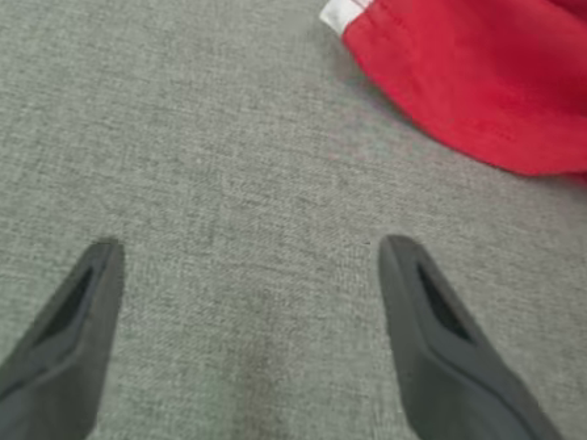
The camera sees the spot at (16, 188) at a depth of 14.7 cm.
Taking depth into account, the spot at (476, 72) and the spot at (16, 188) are 14.8 cm apart.
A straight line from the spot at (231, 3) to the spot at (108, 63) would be 6.0 cm long.
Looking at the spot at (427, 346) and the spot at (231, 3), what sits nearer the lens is the spot at (427, 346).
